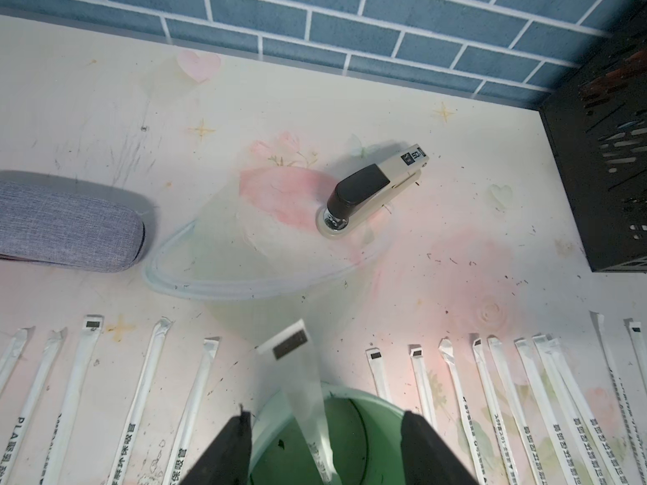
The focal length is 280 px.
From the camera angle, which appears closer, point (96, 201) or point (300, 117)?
point (96, 201)

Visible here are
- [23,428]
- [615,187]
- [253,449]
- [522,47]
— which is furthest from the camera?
[522,47]

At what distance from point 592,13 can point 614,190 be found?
0.206 meters

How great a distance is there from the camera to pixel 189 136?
32.6 centimetres

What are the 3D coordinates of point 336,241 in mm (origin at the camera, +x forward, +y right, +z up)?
(311, 13, -1)

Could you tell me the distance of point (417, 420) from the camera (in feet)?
0.269

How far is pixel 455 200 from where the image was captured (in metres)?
0.363

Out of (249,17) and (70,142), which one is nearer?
(70,142)

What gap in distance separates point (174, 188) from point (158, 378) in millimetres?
174

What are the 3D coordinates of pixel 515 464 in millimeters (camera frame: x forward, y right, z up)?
(264, 190, -205)

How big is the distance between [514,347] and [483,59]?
367 millimetres

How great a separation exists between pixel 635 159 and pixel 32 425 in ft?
2.084

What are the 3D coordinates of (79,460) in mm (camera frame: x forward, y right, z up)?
(209, -190, -158)

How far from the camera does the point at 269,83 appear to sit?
0.371m

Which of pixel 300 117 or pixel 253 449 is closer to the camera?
pixel 253 449

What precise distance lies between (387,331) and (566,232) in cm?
29.3

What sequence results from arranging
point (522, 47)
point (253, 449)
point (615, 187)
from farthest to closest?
point (522, 47)
point (615, 187)
point (253, 449)

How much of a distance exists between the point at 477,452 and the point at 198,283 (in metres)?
0.311

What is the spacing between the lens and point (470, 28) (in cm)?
37.9

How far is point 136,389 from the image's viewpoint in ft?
0.757

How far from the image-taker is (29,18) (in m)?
0.363

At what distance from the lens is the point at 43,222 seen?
23.2 centimetres

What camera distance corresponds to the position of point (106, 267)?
0.796 ft
